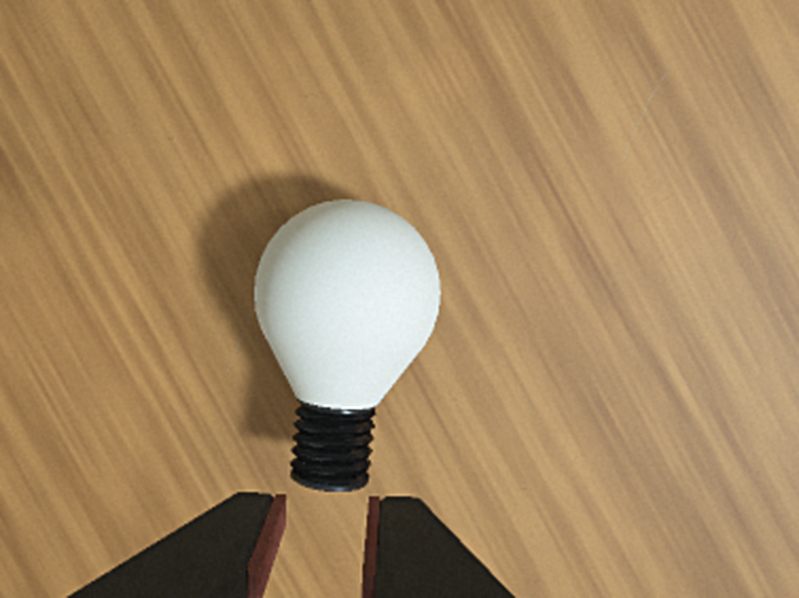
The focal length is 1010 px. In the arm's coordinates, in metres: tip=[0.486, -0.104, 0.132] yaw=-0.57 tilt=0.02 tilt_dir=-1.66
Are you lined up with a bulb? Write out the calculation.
Bulb: pixel (344, 327)
Spot straight below the gripper: (353, 358)
Offset right in the picture ≈ -0.002 m
Offset up in the picture ≈ 0.009 m
Picture right, in the arm's axes = (cos(yaw), sin(yaw)) = (cos(-0.57), sin(-0.57)) = (0.842, -0.540)
Picture up, in the arm's axes = (-sin(yaw), cos(yaw)) = (0.540, 0.842)
Move = offset right * picture right + offset up * picture up = -0.002 * (0.842, -0.540) + 0.009 * (0.540, 0.842) = (0.003, 0.009) m
New position = tip + move = (0.486, -0.104) + (0.003, 0.009) = (0.489, -0.095) m
Length of the move = sqrt(0.003^2 + 0.009^2) = 0.009 m
Lined up (within 0.02 m)? 0.009 < 0.02, so yes
